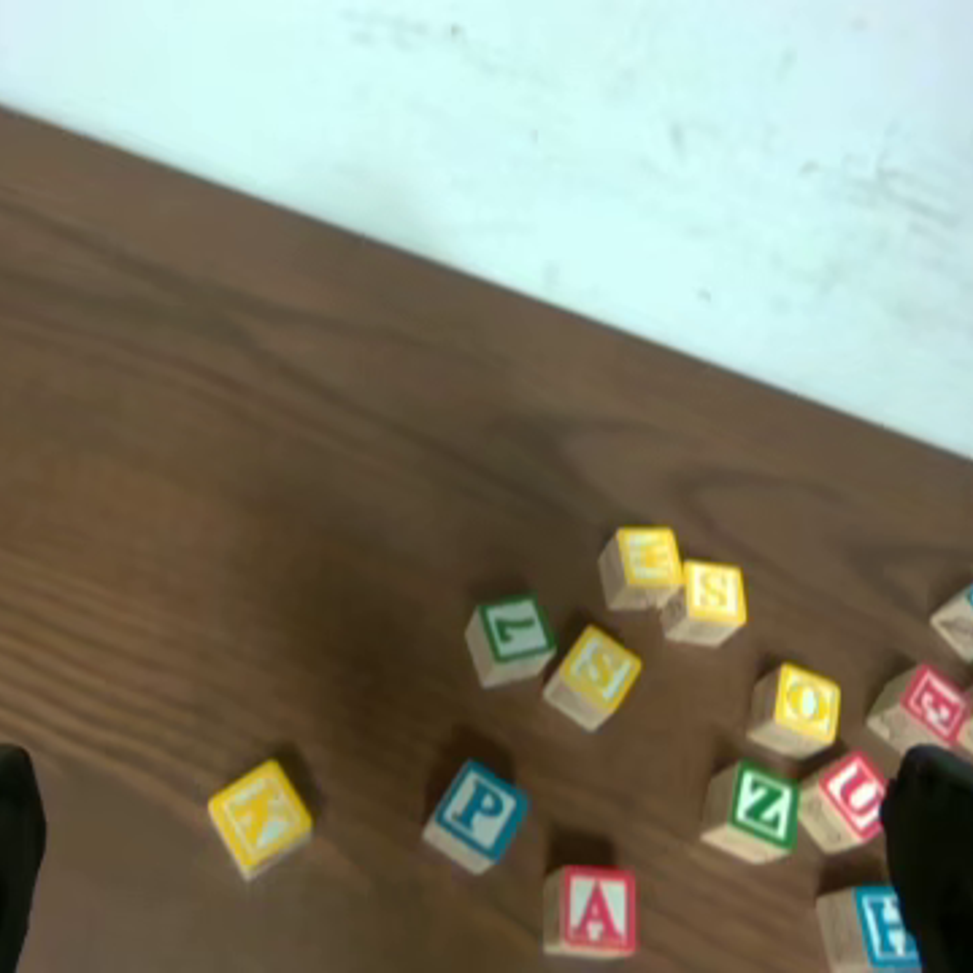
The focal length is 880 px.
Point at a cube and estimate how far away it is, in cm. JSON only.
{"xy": [485, 806], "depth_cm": 35.6}
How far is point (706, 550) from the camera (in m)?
0.477
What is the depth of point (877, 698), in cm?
44.7
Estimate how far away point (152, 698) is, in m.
0.383
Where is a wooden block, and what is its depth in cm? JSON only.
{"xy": [587, 893], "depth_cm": 34.5}
